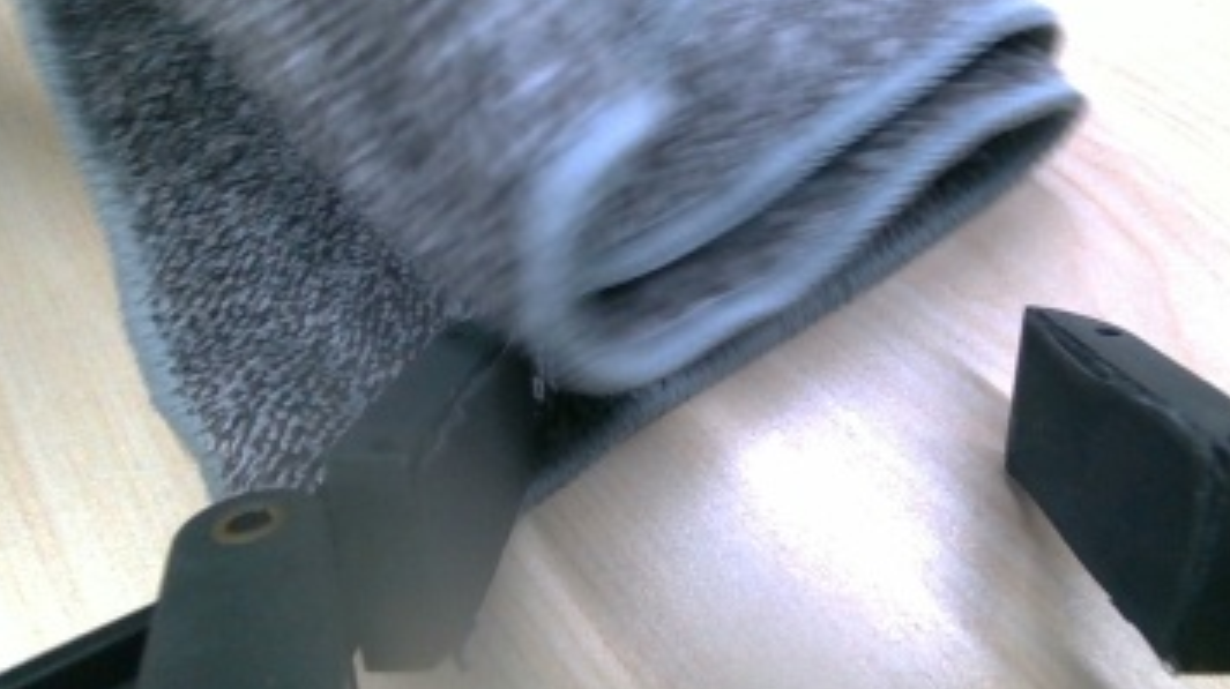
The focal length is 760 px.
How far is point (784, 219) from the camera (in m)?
0.09
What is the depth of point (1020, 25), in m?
0.09
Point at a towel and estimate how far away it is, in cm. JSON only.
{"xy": [590, 122], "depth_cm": 8.3}
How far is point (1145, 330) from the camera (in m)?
0.12
